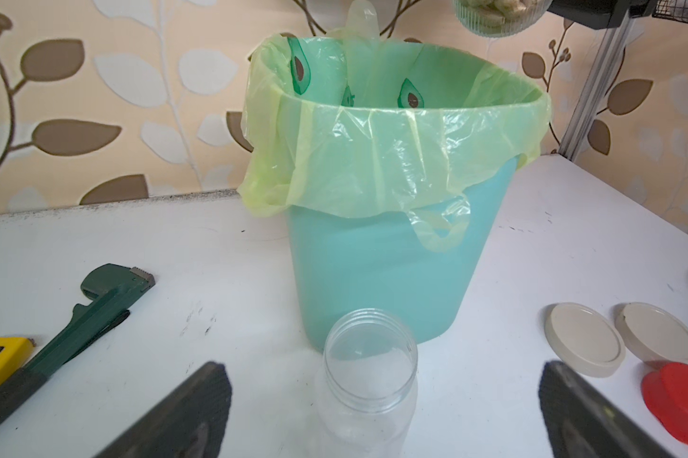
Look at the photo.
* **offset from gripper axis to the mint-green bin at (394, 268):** 1 centimeter right, 8 centimeters down
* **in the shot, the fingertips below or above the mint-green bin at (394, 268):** below
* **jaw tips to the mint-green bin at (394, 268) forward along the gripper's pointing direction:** 14 centimeters
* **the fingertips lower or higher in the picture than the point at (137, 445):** higher
